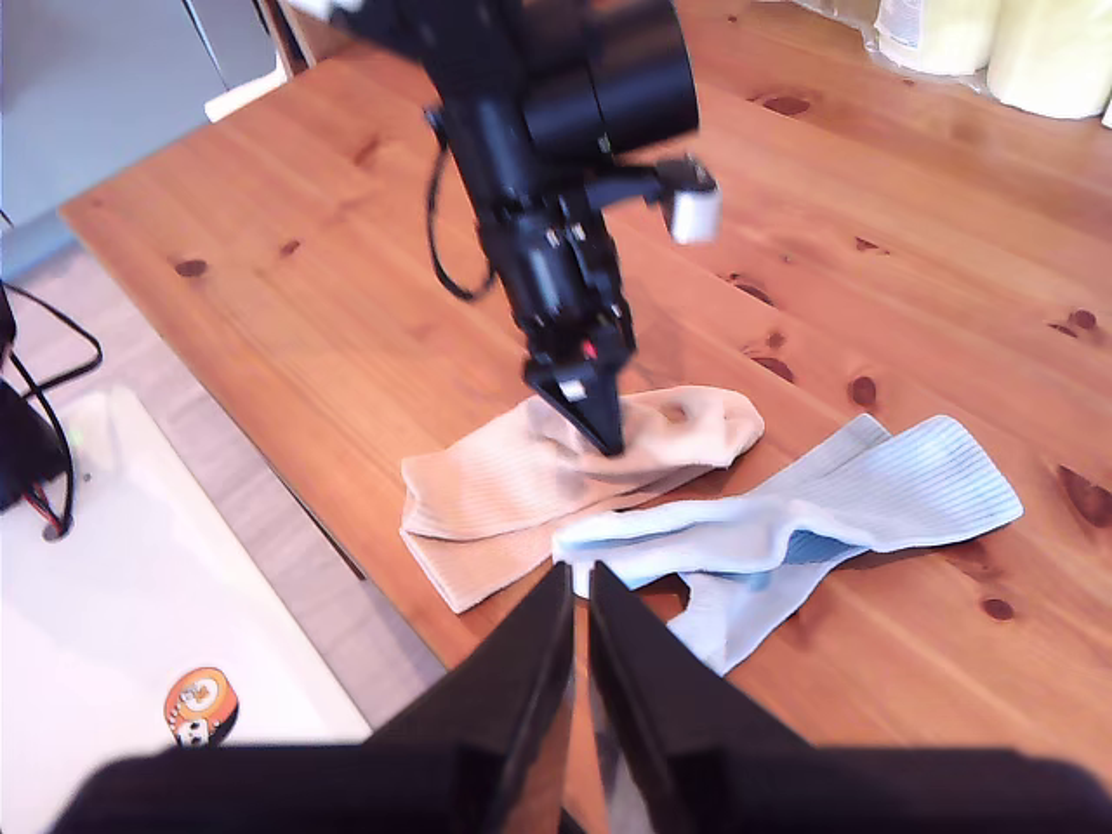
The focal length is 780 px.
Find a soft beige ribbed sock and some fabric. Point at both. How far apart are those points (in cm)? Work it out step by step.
Soft beige ribbed sock: at (489, 503), depth ≈ 47.7 cm
Fabric: at (751, 555), depth ≈ 38.6 cm
Gap across the image ≈ 13.9 cm
Depth gap = 47.7 - 38.6 = 9.1 cm
Straight-line distance = √(gap across the image² + depth gap²) = √(13.9² + 9.1²) = 16.6 cm
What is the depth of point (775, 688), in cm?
38.8
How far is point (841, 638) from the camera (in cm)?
39.8
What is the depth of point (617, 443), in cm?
44.3
